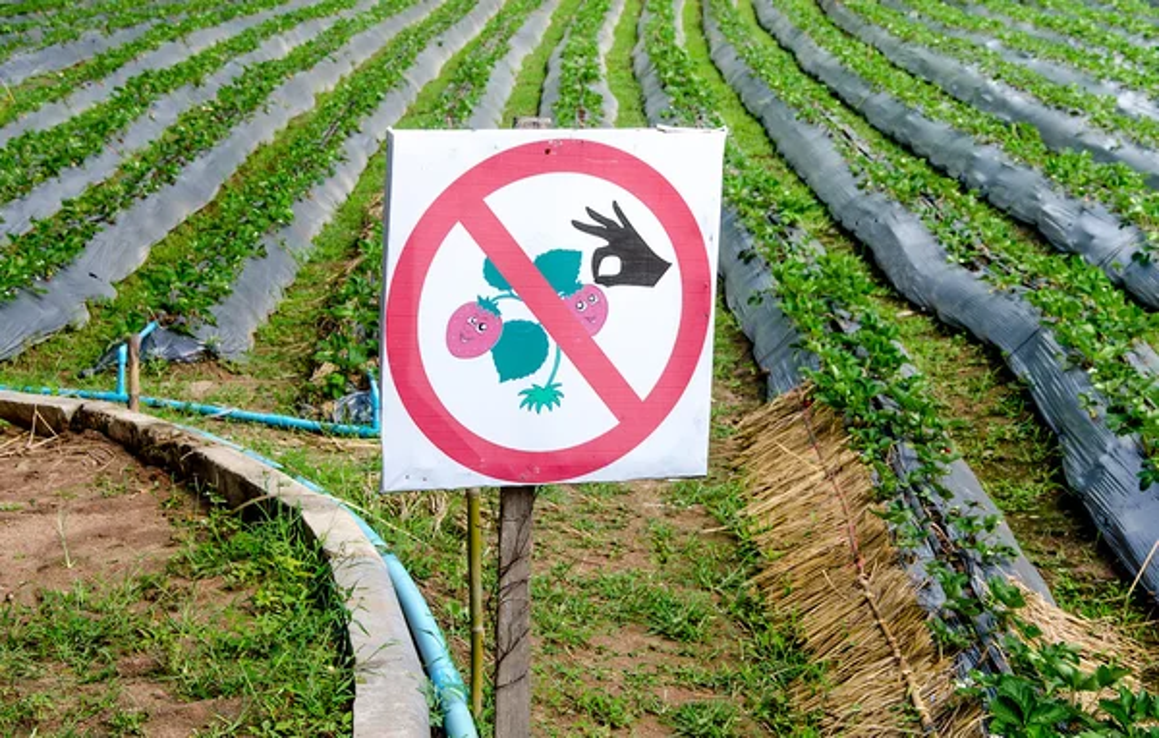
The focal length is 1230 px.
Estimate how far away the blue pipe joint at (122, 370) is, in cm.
653.5
